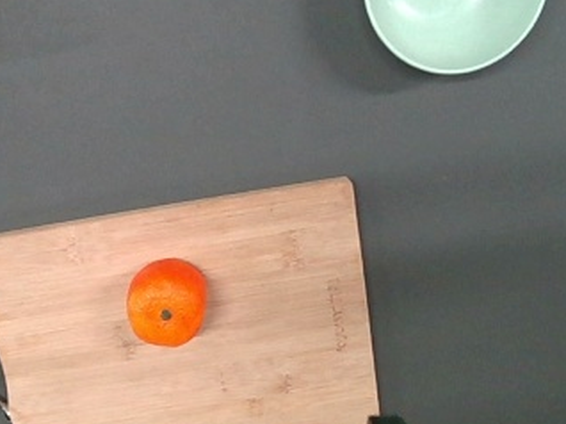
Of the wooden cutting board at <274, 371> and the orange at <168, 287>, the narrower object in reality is the orange.
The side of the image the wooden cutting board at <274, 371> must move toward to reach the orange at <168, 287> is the left.
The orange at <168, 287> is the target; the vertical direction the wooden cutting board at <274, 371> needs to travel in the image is up.
